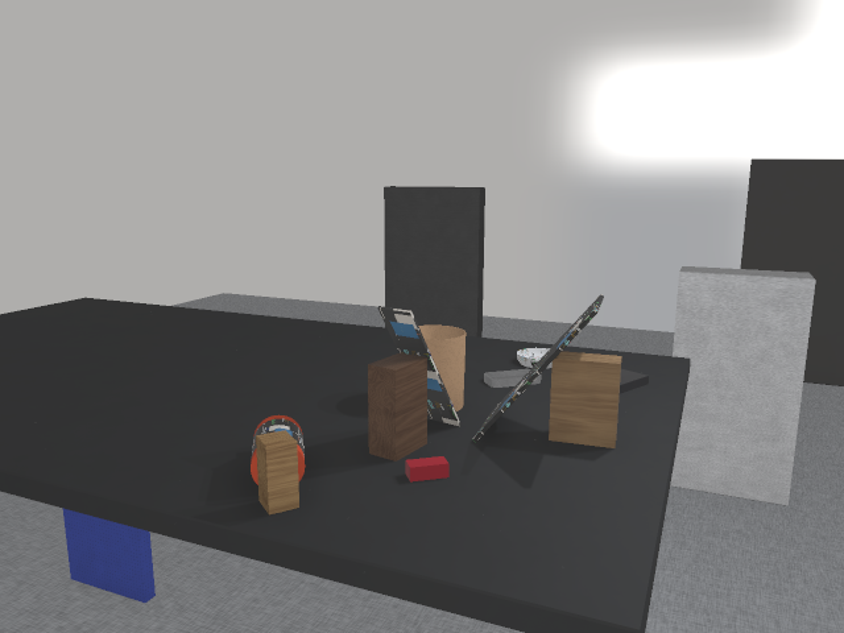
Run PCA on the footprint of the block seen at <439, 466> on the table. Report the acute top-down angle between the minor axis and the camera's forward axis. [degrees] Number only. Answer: 15
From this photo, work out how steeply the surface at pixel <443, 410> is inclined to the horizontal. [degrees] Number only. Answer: 57
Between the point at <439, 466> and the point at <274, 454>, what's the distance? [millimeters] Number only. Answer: 201
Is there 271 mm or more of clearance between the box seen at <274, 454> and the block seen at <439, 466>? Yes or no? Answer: no
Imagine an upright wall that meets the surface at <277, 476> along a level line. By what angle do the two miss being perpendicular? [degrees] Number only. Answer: 90
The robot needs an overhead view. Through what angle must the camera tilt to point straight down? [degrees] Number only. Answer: 78
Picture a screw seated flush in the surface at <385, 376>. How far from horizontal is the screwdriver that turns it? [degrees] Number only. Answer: 1
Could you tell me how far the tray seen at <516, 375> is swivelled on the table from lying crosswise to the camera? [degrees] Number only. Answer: 17
